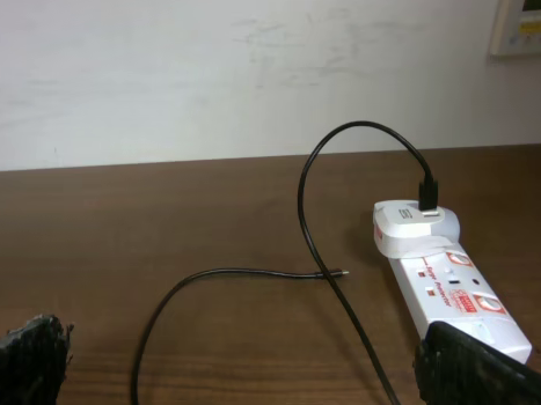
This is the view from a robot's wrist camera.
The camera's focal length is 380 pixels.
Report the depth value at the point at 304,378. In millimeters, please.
272
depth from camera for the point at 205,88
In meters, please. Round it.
0.57
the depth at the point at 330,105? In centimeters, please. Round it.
58
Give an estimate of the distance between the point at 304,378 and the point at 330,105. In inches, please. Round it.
17
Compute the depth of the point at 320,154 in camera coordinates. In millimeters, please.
623
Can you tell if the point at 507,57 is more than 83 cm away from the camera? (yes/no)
no
